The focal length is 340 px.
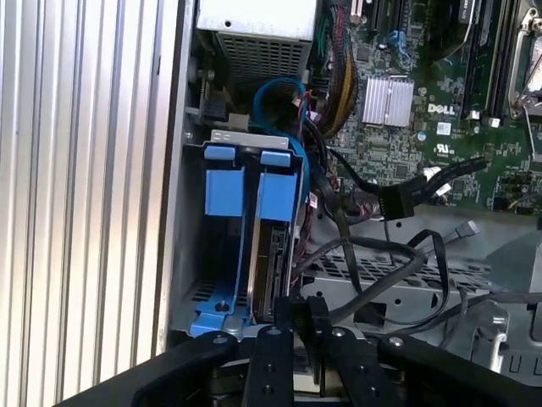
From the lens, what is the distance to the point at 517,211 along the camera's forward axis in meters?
0.326

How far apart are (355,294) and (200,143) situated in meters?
0.158

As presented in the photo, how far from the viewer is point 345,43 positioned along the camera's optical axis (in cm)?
23.9

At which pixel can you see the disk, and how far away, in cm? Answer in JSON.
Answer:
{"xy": [273, 263], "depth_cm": 20.1}

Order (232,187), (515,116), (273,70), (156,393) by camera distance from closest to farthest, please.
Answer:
1. (156,393)
2. (232,187)
3. (273,70)
4. (515,116)

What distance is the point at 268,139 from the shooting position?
0.190 m

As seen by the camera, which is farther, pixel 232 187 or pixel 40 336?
pixel 40 336

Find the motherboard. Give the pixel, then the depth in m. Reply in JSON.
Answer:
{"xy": [439, 102], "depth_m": 0.319}

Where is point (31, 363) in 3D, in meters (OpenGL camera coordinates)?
(-0.266, -0.172, -0.367)

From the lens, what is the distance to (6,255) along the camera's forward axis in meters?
0.358

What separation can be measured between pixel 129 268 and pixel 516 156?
0.412 meters

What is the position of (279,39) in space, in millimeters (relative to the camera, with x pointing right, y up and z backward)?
(4, 89, -177)

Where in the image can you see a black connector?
(396,201)

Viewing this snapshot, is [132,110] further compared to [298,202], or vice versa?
[132,110]

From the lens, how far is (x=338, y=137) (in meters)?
0.322

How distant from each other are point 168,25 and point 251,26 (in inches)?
8.32

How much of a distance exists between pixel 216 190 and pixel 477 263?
0.295m

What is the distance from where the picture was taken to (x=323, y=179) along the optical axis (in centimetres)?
22.8

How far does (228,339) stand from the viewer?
0.105 m

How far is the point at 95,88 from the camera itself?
0.344 meters
